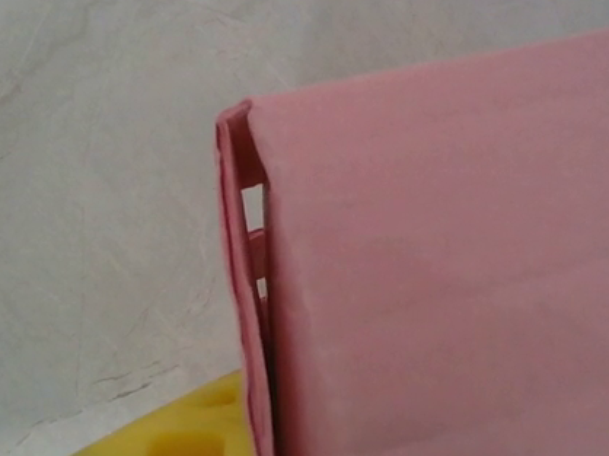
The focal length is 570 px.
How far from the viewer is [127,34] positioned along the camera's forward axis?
149 millimetres

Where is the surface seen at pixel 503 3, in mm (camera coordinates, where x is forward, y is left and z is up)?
(176, -62, 70)

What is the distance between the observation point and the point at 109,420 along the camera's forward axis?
13.8cm

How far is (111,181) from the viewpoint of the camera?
0.472 ft

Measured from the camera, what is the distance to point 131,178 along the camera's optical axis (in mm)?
145

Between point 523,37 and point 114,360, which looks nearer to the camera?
point 114,360

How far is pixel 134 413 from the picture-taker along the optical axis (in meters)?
0.139

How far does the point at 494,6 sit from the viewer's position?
17.6cm

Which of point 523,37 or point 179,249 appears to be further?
point 523,37

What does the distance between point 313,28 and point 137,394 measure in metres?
0.109

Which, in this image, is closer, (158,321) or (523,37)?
(158,321)

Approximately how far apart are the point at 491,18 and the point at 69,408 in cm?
16.1

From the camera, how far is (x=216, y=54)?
0.504 ft

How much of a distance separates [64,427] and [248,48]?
0.352 feet

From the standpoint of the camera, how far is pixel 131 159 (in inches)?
5.73

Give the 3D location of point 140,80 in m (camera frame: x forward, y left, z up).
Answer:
(0.148, 0.044, 0.039)

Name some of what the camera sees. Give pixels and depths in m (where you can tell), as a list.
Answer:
- tabletop (42,57): 0.143 m
- paper box (478,321)

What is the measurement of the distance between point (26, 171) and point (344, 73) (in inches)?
3.51
